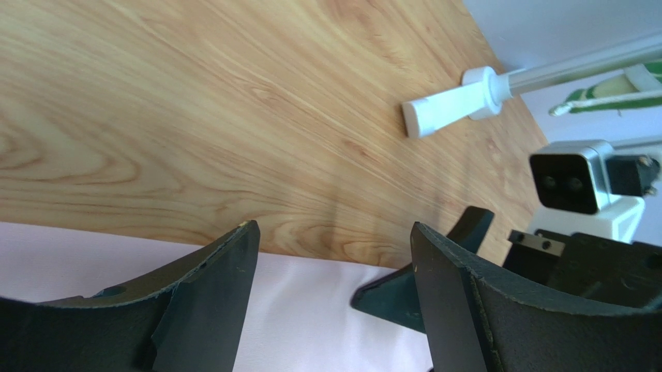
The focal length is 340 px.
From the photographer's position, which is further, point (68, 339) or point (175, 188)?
point (175, 188)

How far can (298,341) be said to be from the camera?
182 millimetres

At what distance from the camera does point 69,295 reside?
0.112 m

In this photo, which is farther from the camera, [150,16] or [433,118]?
[433,118]

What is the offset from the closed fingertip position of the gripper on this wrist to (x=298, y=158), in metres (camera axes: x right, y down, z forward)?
(-0.021, -0.037, 0.044)

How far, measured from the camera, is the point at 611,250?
0.553 ft

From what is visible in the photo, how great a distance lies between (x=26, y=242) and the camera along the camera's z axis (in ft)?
0.347

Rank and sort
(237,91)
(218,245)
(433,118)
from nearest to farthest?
(218,245), (237,91), (433,118)

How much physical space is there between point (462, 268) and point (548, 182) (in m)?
0.169

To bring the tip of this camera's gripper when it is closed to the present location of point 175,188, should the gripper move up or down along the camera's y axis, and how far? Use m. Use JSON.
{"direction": "up", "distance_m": 0.019}

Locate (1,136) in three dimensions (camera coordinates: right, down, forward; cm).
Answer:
(-10.4, -1.6, 10.4)

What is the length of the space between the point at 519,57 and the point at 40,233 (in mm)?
570

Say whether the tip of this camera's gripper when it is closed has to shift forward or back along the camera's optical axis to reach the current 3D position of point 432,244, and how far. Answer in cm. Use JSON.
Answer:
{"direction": "back", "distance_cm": 3.0}

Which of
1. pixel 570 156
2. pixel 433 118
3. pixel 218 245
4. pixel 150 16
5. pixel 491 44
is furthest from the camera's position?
pixel 491 44

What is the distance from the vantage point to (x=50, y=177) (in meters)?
0.112

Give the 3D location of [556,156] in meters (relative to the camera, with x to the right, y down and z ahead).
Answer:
(0.139, -0.021, 0.209)

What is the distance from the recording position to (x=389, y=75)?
0.896 ft

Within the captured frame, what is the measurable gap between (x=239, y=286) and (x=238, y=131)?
79 millimetres

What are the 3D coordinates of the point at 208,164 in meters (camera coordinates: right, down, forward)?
(-0.058, -0.012, 0.153)

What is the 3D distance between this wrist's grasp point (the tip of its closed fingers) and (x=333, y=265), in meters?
0.064

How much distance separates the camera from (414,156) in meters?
0.291

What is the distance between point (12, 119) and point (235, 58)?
92mm

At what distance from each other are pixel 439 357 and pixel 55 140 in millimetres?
148

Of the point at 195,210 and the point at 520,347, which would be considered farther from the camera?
the point at 195,210

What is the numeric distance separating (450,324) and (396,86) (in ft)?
0.727

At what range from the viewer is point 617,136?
670 mm

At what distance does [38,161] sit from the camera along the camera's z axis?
0.109 m
